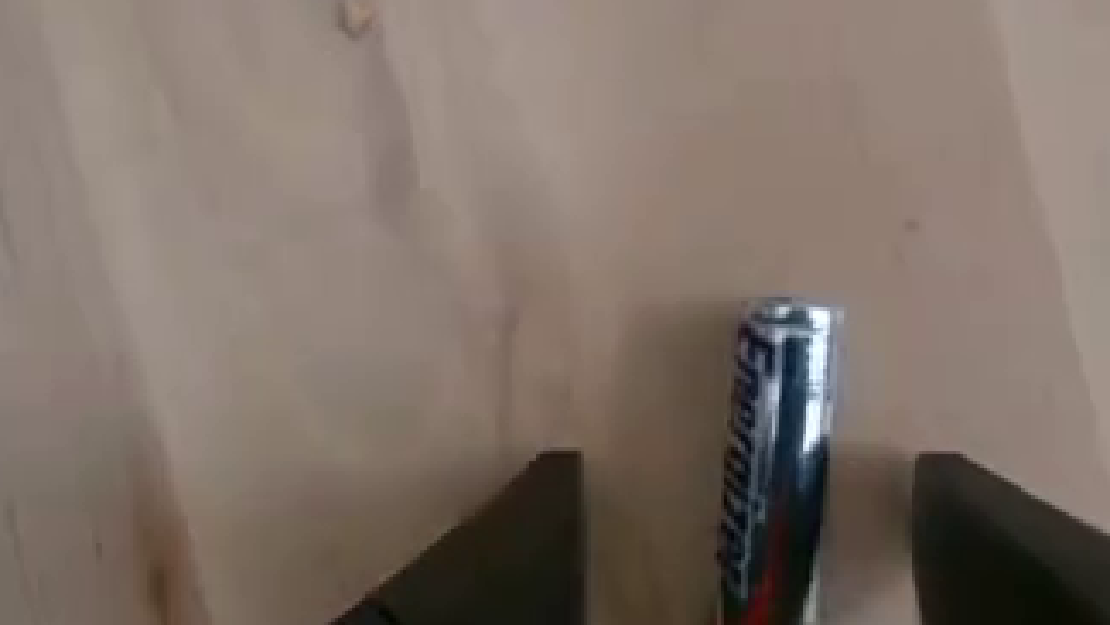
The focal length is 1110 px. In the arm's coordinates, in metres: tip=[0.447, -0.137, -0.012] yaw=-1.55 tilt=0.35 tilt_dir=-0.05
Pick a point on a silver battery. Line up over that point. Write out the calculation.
Silver battery: pixel (763, 534)
Where the gripper would land: (767, 504)
Offset right in the picture ≈ -0.002 m
Offset up in the picture ≈ 0.000 m
Picture right, in the arm's axes = (cos(yaw), sin(yaw)) = (cos(-1.55), sin(-1.55)) = (0.021, -1.000)
Picture up, in the arm's axes = (-sin(yaw), cos(yaw)) = (1.000, 0.021)
Move = offset right × picture right + offset up × picture up = -0.002 × (0.021, -1.000) + 0.000 × (1.000, 0.021) = (0.000, 0.002) m
Goal = tip + move = (0.447, -0.137) + (0.000, 0.002) = (0.447, -0.135) m
Distance to move = √(0.000² + 0.002²) = 0.002 m
Lined up before the move (within 0.02 m)? 0.002 < 0.02, so yes
